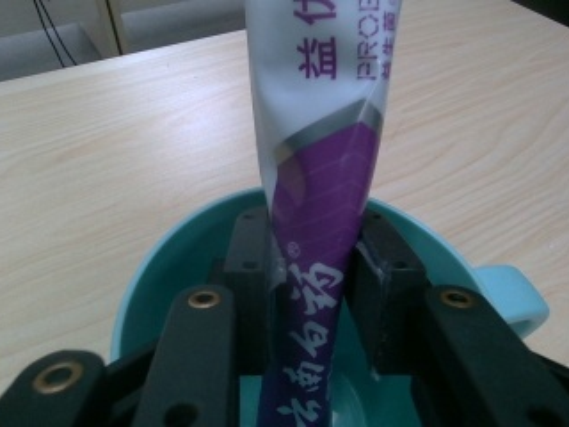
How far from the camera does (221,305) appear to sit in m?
0.069

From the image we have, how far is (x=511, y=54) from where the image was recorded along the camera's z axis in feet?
1.288

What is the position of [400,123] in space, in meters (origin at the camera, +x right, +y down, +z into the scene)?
(0.090, -0.070, 0.303)

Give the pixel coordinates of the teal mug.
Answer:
(162,267)

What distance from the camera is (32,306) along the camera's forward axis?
0.606ft

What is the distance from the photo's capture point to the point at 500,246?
0.234 metres

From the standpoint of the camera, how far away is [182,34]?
1.527 meters

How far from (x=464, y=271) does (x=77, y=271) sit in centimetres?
18.7

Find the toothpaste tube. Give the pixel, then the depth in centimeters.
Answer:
(320, 221), 8.1 centimeters

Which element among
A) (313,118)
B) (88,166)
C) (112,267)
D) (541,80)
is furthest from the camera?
(541,80)

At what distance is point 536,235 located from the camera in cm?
24.1

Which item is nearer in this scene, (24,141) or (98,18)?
(24,141)

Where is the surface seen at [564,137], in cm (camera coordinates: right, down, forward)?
(22.1, -6.0, 30.9)

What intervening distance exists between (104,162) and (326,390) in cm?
21.8

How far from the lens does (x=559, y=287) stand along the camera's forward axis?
0.219 metres

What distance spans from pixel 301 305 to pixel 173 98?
0.259 meters

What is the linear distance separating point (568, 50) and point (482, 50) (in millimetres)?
97

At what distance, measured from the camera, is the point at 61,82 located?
0.302m

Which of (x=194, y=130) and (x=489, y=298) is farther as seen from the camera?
(x=194, y=130)
